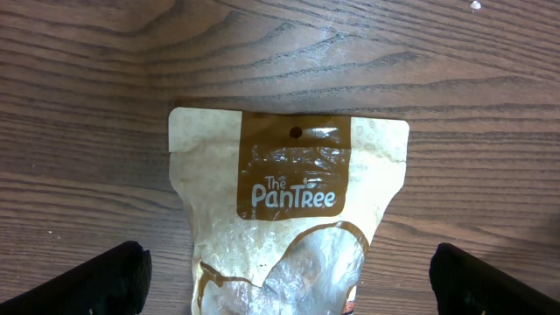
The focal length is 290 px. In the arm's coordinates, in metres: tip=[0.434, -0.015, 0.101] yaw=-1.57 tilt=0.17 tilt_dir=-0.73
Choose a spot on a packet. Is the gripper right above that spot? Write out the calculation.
Packet: pixel (286, 180)
Going straight down, the gripper lands at: (263, 171)
Gap right in the picture ≈ 0.013 m
Gap up in the picture ≈ -0.006 m
Picture right, in the arm's axes = (cos(yaw), sin(yaw)) = (cos(-1.57), sin(-1.57)) = (0.001, -1.000)
Picture up, in the arm's axes = (-sin(yaw), cos(yaw)) = (1.000, 0.001)
Move = gap right · picture right + gap up · picture up = 0.013 · (0.001, -1.000) + (-0.006) · (1.000, 0.001) = (-0.006, -0.013) m
Target = tip + move = (0.434, -0.015) + (-0.006, -0.013) = (0.428, -0.028) m
Distance to move = √((-0.006)² + (-0.013)²) = 0.014 m
Lined up (within 0.02 m)? 0.014 < 0.02, so yes
